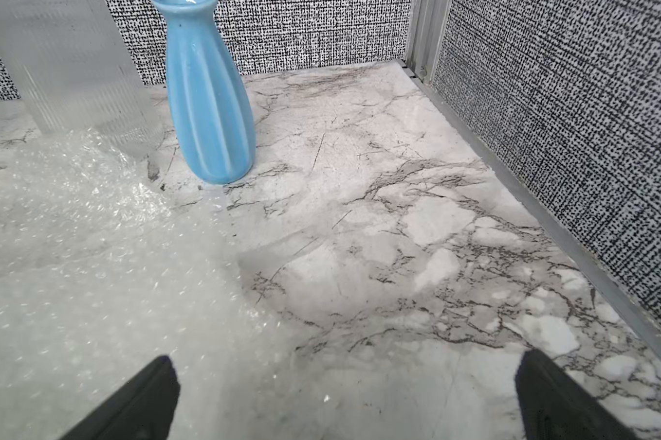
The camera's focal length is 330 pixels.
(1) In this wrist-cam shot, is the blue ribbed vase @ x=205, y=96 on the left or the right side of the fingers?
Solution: Left.
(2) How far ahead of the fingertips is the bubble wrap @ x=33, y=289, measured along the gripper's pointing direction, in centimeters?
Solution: 9.6 centimeters.
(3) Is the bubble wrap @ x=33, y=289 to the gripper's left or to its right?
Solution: Left.
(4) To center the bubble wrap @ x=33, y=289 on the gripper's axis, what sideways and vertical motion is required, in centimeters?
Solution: 19.4 centimeters left / 5.7 centimeters down.
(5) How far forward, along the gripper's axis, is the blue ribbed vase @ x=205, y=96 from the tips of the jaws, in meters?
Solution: 0.160 meters.
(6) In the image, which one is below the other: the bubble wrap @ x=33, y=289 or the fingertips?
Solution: The fingertips.
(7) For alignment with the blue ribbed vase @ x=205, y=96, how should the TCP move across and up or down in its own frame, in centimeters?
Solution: 8.9 centimeters left / 4.4 centimeters up.
